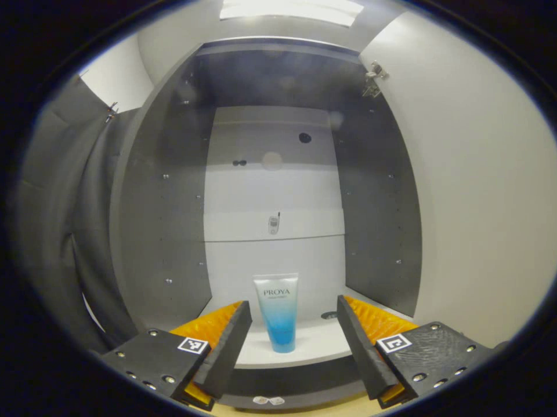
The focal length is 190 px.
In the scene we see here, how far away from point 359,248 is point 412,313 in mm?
219

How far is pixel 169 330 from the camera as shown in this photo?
16.9 cm

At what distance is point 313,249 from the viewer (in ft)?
1.494

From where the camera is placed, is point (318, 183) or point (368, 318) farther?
point (318, 183)

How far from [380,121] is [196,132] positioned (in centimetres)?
39.9

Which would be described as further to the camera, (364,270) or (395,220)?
(364,270)

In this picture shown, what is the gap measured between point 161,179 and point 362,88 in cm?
45.6

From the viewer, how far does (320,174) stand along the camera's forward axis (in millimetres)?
500

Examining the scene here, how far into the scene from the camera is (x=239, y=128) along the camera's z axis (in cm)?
50.8

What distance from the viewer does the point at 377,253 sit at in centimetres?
31.8

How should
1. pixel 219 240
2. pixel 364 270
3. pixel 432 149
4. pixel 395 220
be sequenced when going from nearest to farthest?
pixel 432 149, pixel 395 220, pixel 364 270, pixel 219 240

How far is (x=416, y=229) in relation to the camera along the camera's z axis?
0.215 m

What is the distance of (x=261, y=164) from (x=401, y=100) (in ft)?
1.253

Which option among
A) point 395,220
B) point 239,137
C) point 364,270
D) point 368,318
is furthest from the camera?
point 239,137

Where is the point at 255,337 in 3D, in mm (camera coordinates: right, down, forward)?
(-42, 232, 224)

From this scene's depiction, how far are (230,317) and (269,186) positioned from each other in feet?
1.305

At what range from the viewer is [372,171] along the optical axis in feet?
1.096

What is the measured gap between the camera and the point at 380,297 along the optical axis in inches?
11.32

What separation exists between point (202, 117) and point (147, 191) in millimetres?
318

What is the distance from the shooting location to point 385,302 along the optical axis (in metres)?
0.269

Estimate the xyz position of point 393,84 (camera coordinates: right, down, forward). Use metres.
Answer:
(0.191, -0.245, 0.201)

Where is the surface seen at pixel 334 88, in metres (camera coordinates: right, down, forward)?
(0.152, -0.391, 0.408)
